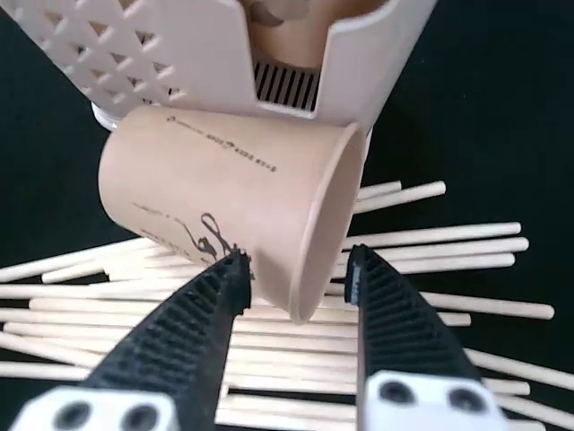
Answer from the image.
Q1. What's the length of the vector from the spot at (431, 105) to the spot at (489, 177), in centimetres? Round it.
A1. ~5 cm

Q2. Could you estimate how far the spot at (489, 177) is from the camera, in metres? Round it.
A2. ~0.20 m

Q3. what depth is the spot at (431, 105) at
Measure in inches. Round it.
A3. ~8 in

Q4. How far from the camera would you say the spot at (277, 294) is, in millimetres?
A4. ~134 mm

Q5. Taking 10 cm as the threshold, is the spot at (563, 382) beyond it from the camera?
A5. yes

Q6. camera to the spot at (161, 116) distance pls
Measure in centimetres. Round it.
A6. ~15 cm

